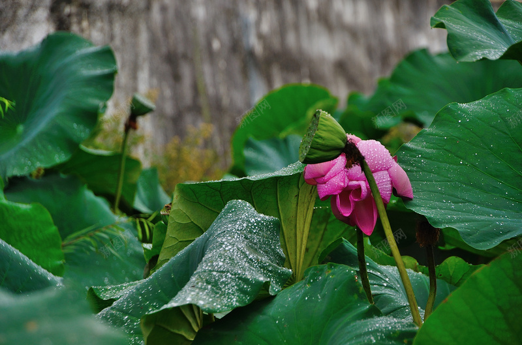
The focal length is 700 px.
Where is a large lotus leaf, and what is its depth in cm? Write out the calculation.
Position in the image: (310, 316)
Opposite edges: (199, 332), (410, 322)
Apparent span = sqrt((410 - 199)^2 + (332 - 322)^2) = 211 px
True span ≈ 29.3 cm
Depth = focal length * true span / apparent span = 700 * 29.3 / 211 = 97.2 cm
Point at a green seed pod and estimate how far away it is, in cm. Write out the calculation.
Position in the image: (322, 139)
Opposite edges: (309, 164), (333, 118)
Apparent span = sqrt((333 - 309)^2 + (164 - 118)^2) = 52 px
True span ≈ 7.0 cm
Depth = focal length * true span / apparent span = 700 * 7.0 / 52 = 94.2 cm
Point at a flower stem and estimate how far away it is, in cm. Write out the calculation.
Position in the image: (392, 243)
Opposite edges: (363, 158), (419, 325)
Apparent span = sqrt((419 - 363)^2 + (325 - 158)^2) = 176 px
True span ≈ 24.8 cm
Depth = focal length * true span / apparent span = 700 * 24.8 / 176 = 98.6 cm
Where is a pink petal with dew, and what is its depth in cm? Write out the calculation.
Position in the image: (325, 169)
Opposite edges: (305, 178), (346, 161)
Apparent span = sqrt((346 - 305)^2 + (178 - 161)^2) = 44 px
True span ≈ 6.6 cm
Depth = focal length * true span / apparent span = 700 * 6.6 / 44 = 105.0 cm
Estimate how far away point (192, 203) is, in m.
1.238
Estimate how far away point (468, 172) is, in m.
1.182
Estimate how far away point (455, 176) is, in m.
1.174
